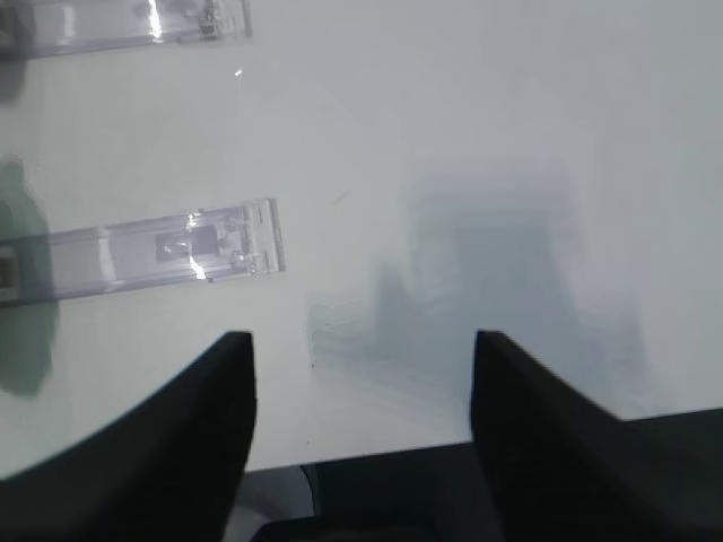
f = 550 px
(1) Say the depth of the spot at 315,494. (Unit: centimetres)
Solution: About 29.5 cm
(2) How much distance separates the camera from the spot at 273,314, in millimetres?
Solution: About 285 mm
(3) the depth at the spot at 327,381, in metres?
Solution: About 0.284 m
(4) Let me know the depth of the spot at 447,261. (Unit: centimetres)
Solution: About 28.8 cm
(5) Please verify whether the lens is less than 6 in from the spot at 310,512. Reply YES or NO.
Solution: NO
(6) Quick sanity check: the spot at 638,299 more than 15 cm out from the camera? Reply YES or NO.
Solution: YES
